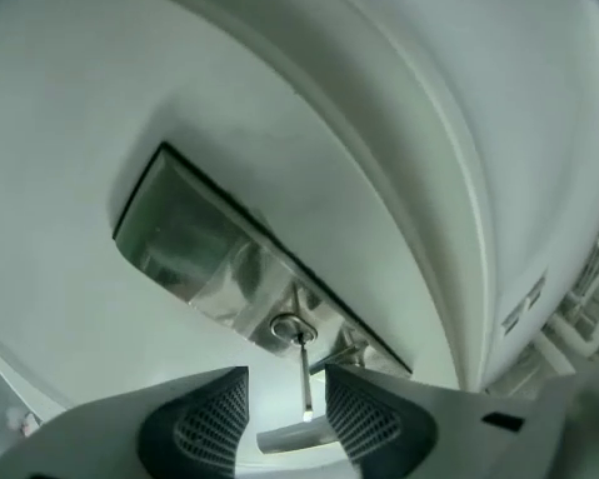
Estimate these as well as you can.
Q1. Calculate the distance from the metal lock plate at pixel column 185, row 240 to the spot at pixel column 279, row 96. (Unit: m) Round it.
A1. About 0.08 m.

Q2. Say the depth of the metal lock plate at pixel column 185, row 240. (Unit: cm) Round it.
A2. About 9 cm.

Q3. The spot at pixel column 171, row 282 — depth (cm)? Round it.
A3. About 9 cm.

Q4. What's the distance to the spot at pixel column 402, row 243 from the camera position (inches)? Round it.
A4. About 4 in.

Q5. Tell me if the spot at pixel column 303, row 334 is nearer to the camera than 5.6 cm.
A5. Nope.

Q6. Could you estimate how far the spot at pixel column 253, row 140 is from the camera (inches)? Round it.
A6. About 3 in.

